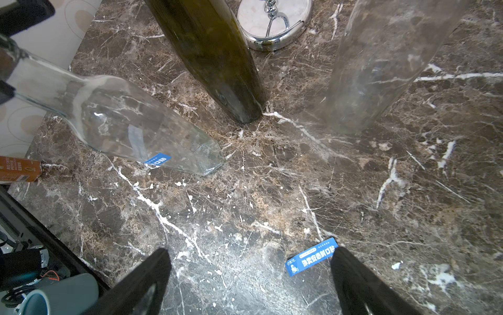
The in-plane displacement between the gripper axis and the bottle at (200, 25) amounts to 1.8 inches left and 4.5 inches up.
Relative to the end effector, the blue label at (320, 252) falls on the right.
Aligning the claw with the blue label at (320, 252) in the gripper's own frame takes 3.9 inches right and 5.4 inches down.
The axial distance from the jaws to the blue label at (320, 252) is 4.2 inches.
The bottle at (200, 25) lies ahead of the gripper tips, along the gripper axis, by 4.6 inches.
